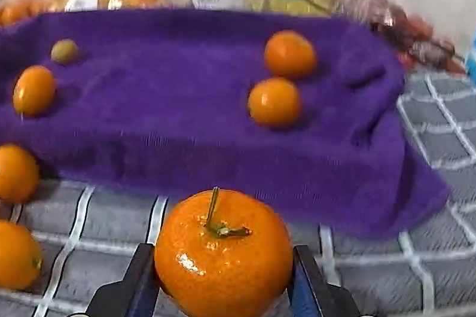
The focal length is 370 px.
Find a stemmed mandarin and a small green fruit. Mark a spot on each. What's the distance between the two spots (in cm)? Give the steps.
Stemmed mandarin: pixel (224, 256), depth ≈ 10.0 cm
Small green fruit: pixel (64, 50), depth ≈ 30.8 cm
Difference across the image ≈ 19.4 cm
Depth difference = 30.8 - 10.0 = 20.8 cm
Straight-line distance = √(difference across the image² + depth difference²) = √(19.4² + 20.8²) = 28.4 cm
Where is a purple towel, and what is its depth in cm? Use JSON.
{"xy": [157, 113], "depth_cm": 25.3}
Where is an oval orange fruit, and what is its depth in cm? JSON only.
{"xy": [33, 90], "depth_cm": 24.1}
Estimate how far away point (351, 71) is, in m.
0.256
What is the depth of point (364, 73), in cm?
22.3
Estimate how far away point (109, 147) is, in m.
0.185
